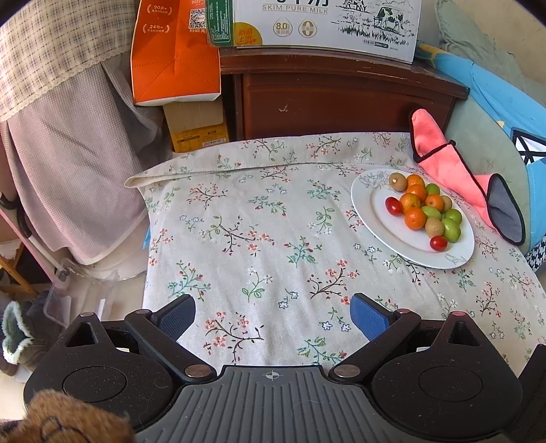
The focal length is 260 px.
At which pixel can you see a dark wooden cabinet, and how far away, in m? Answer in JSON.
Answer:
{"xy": [334, 102], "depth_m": 0.376}

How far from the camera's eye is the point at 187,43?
1.150 ft

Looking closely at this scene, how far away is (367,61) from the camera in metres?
0.311

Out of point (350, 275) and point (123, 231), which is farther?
point (123, 231)

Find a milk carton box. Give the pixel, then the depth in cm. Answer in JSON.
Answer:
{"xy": [314, 24], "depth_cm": 30.3}

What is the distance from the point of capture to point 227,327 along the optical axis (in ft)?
0.750

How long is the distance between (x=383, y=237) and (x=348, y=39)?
34.1 centimetres

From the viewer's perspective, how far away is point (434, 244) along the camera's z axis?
0.278 metres

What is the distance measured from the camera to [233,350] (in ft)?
0.702

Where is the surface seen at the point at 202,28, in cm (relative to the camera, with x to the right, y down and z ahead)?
(-13.7, -39.7, 35.3)

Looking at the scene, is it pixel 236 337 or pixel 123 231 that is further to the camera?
pixel 123 231

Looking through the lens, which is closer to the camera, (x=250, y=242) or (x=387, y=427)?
(x=387, y=427)

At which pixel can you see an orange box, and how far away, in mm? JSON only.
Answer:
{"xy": [174, 55], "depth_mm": 352}

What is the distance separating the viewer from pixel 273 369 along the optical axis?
62mm

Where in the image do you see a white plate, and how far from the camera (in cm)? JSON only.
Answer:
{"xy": [375, 218], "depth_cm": 31.3}

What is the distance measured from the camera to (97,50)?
26.9 centimetres

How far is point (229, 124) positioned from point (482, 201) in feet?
1.763

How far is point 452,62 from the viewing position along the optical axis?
1.201 ft

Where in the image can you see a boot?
[17,340]

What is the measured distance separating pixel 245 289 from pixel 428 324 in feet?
0.645

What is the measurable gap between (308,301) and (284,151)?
0.246 m

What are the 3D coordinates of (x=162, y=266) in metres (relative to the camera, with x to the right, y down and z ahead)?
(-0.128, 0.036, 0.272)
